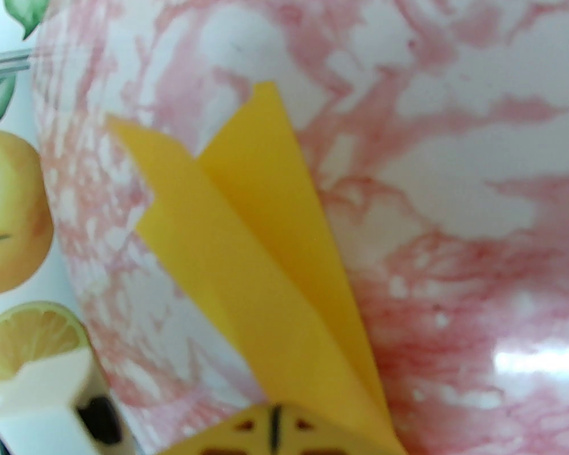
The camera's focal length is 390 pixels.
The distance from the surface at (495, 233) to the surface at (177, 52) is 17.1 centimeters.
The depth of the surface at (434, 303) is 11.8 centimeters.
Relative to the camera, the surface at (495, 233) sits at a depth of 9.8 centimeters.
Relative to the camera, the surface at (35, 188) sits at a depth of 52.8 centimeters.
